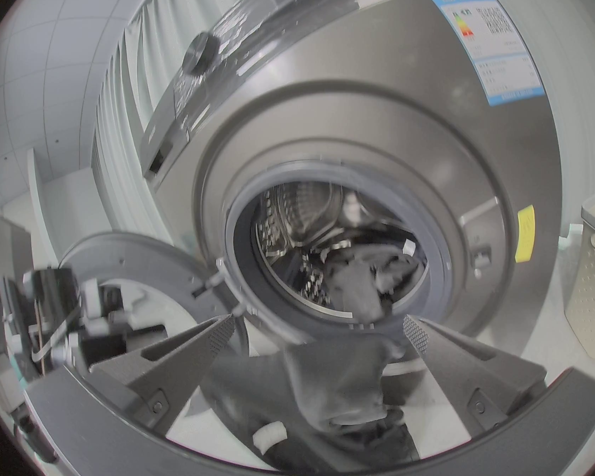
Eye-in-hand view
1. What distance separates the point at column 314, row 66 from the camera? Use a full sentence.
Seen from the camera, the point at column 314, row 66 lies at a depth of 117 mm.
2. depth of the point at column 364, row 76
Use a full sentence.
The point at column 364, row 76 sits 107 mm from the camera.
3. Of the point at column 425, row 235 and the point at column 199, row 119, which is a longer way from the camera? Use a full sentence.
Checking the point at column 425, row 235 against the point at column 199, row 119, the farther from the camera turns out to be the point at column 199, row 119.
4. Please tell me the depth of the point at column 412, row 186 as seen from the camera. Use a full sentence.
Measured from the camera, the point at column 412, row 186 is 138 mm away.
